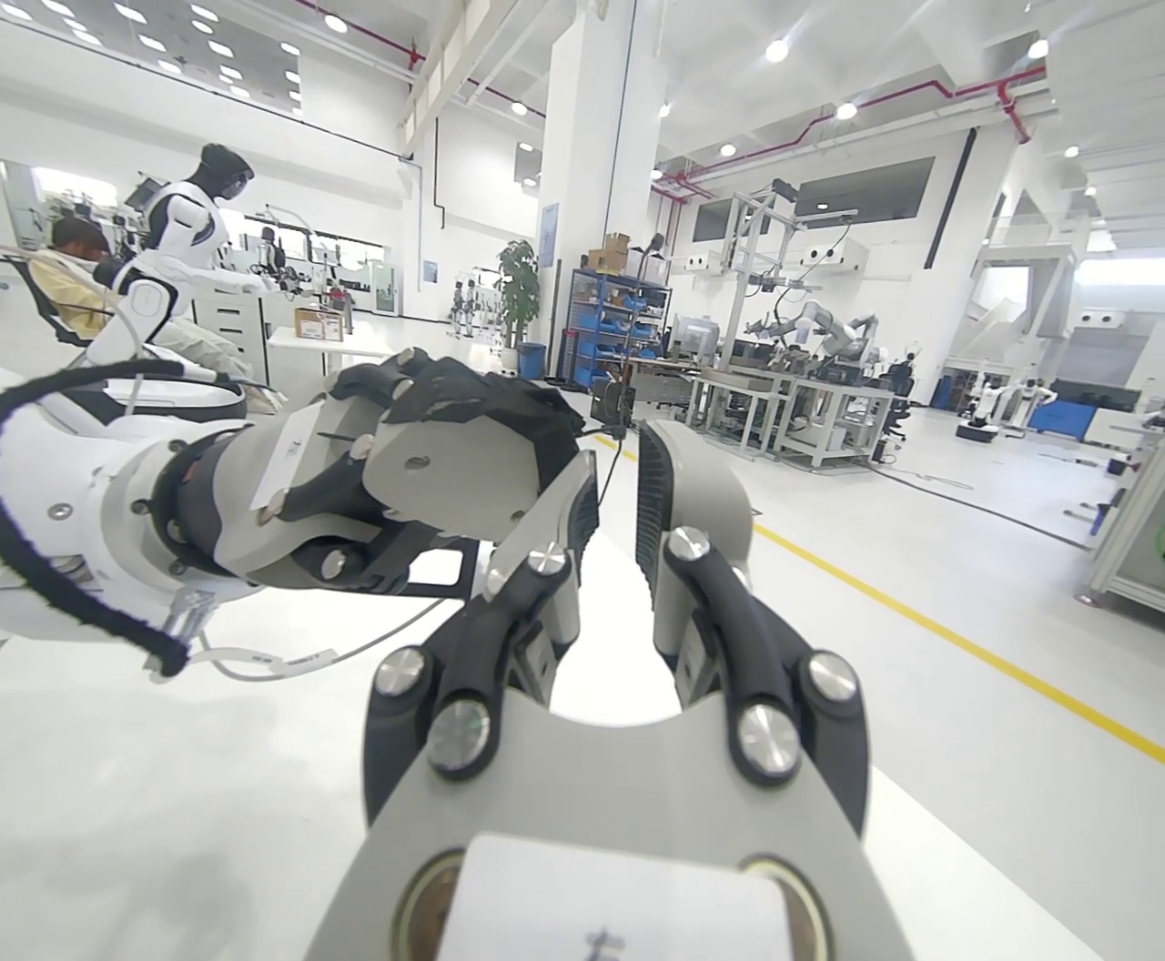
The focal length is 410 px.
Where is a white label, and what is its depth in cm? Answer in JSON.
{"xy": [528, 899], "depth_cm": 4.2}
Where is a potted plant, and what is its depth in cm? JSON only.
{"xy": [520, 268], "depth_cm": 527.5}
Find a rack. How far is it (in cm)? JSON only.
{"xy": [616, 318], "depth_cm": 509.4}
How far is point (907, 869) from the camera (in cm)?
29.3
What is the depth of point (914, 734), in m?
1.194
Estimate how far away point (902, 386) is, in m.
4.244
